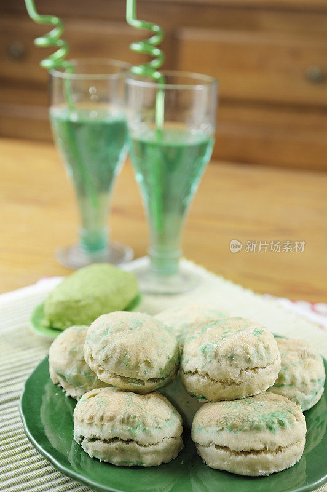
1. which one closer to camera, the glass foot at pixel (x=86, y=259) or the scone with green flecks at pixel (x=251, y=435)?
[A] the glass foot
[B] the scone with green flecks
B
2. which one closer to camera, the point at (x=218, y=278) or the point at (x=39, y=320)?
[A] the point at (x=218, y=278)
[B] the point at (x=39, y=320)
B
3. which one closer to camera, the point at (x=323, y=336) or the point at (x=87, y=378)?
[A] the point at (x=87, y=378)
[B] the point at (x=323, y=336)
A
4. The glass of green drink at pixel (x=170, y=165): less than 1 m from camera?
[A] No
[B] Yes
B
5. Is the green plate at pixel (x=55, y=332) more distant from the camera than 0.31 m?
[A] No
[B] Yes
B
